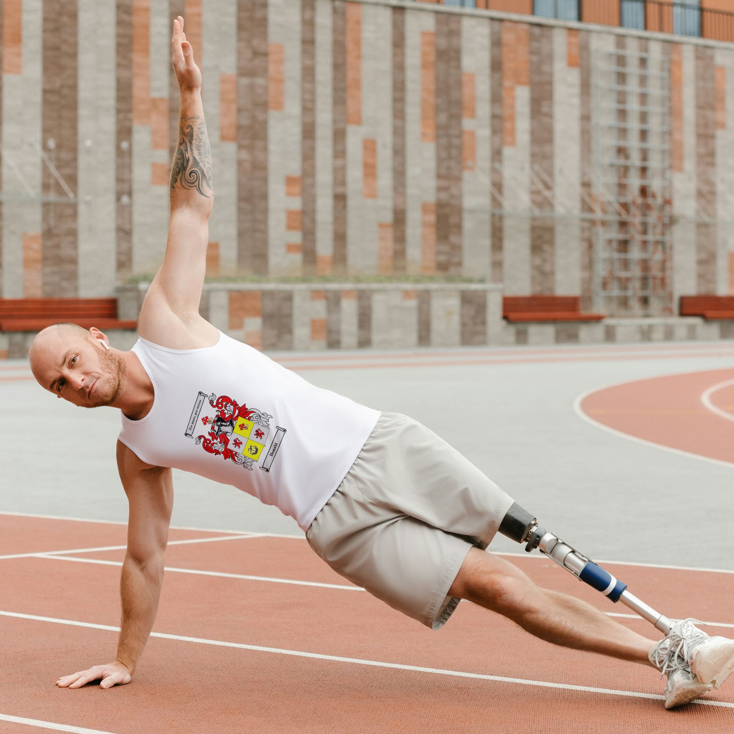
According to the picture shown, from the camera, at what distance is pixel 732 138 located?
38.1 m

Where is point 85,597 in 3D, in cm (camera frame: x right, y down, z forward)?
(-140, 115, 572)

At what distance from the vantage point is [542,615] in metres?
3.79

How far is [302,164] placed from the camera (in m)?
31.3

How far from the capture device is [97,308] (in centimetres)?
2855

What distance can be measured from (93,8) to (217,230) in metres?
6.31

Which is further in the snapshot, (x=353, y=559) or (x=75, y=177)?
(x=75, y=177)

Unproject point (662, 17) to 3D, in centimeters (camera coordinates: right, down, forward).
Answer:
(973, -1151, 3772)

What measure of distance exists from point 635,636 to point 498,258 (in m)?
30.6

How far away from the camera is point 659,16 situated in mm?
37625

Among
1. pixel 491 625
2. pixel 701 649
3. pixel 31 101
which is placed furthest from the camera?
pixel 31 101

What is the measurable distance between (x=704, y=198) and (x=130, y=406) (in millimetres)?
36272

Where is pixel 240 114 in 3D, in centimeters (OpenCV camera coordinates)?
(-337, -671, 3048)

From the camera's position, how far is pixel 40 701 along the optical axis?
4.11 meters

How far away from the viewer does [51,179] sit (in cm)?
2827

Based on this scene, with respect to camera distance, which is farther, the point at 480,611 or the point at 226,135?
the point at 226,135

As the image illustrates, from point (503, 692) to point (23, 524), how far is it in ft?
14.7

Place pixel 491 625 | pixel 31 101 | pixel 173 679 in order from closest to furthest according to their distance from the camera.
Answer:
pixel 173 679 < pixel 491 625 < pixel 31 101

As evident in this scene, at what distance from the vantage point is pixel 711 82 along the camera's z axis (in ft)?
124

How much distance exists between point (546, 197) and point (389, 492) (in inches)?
1253

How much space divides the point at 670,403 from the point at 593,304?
20064mm

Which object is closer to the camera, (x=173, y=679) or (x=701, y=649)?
(x=701, y=649)

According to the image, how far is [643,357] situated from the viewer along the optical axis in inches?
1053
